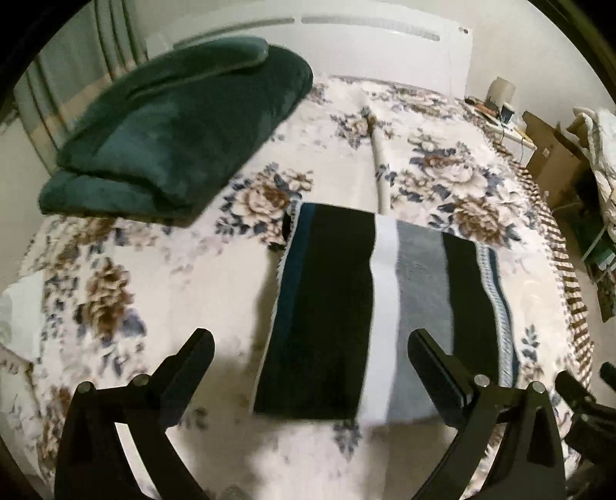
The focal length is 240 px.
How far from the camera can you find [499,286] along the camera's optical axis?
255mm

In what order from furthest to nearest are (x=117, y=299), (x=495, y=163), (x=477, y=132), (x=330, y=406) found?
(x=477, y=132)
(x=495, y=163)
(x=117, y=299)
(x=330, y=406)

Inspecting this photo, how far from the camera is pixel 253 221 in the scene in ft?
1.183

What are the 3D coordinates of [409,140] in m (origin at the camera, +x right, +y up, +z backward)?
(0.250, 0.306, -0.503)

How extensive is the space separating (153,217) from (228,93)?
30.0 centimetres

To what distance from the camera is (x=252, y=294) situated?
11.88 inches

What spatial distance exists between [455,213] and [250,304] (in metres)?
0.377

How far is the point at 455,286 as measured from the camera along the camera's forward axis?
0.252 m

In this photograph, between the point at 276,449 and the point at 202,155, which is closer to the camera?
the point at 276,449

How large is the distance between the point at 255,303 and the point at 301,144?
14.36 inches

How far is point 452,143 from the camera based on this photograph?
51.3cm

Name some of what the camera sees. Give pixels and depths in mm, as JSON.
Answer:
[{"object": "folded dark green blanket", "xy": [173, 127], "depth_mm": 324}, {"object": "floral bedspread", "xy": [154, 300], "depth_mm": 296}, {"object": "striped knit garment", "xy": [380, 304], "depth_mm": 237}, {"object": "pale pole", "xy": [379, 169], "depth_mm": 430}]

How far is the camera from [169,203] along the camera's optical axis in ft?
1.047

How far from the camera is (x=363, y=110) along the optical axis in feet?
1.917

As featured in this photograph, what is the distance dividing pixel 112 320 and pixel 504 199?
81.0 cm

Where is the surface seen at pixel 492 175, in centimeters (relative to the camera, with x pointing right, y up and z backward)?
(46.6, 22.1, -44.3)

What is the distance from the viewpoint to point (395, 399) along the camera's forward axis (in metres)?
0.184

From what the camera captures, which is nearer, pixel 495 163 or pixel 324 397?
pixel 324 397
